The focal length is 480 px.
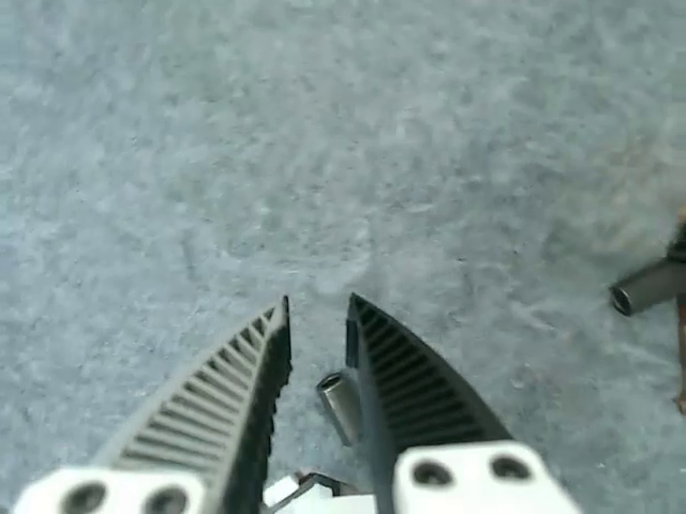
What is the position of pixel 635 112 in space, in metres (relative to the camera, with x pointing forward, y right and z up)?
(0.228, 0.137, 0.070)

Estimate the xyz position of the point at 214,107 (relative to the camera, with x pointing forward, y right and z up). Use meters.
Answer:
(0.234, -0.062, 0.074)

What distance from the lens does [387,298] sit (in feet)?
0.796

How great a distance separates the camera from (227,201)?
9.42 inches

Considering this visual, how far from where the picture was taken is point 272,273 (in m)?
0.241

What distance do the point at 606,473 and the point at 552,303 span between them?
3.99 inches

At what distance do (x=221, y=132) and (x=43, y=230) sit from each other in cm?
10.5

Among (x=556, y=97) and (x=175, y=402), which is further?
(x=556, y=97)

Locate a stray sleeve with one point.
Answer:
[341,403]

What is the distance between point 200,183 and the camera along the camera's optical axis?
0.784ft

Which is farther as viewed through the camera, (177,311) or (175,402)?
(177,311)

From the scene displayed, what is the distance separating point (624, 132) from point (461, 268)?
9.9cm

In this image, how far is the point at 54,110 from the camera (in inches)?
9.36

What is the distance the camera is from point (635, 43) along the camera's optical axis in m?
0.222

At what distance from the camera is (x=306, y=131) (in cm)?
23.3

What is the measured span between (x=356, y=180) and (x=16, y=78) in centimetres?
17.4

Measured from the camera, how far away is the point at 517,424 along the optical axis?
25.5 cm
